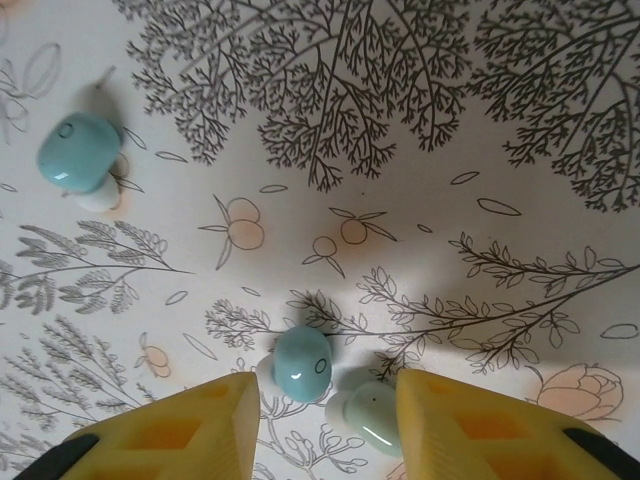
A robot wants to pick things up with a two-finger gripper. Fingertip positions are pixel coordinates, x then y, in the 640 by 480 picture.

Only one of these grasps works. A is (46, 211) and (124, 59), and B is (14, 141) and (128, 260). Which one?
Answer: A

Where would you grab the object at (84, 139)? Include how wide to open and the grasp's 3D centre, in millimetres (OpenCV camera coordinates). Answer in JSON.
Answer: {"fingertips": [[43, 115], [141, 207]], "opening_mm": 38, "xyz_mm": [-65, -22, 110]}

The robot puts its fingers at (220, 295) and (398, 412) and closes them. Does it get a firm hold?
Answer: No

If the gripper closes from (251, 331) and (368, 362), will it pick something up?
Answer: Yes

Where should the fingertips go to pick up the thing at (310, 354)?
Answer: [[236, 381], [399, 316]]

